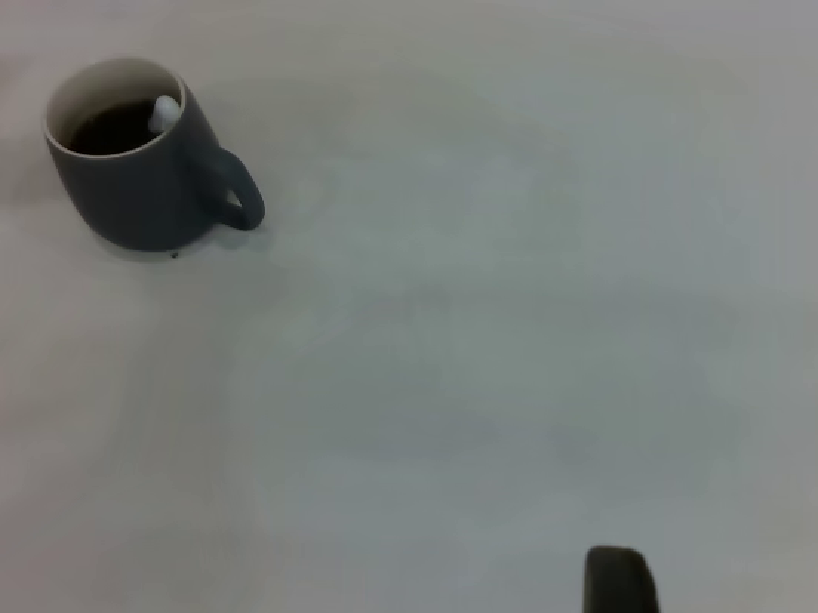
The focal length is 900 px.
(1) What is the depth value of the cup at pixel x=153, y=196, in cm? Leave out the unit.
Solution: 52.9
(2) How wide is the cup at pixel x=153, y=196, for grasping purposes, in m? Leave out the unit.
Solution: 0.094
